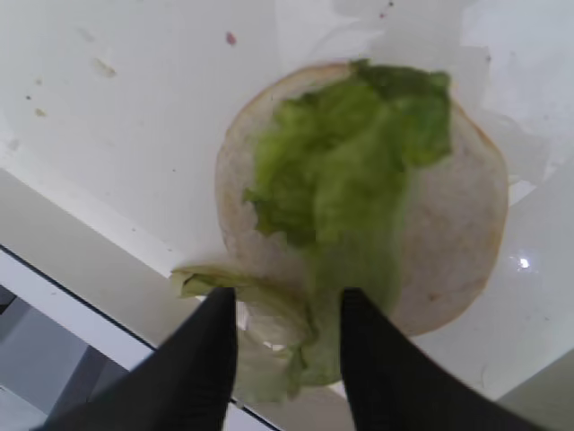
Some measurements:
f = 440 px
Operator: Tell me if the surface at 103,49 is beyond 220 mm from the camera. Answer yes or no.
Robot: No
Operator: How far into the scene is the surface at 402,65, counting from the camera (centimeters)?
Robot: 12.6 cm
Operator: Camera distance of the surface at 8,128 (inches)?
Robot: 6.7 in
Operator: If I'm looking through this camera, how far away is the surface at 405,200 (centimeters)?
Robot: 12.8 cm
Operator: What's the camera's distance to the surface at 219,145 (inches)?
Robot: 5.9 in
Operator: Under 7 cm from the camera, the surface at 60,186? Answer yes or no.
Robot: No
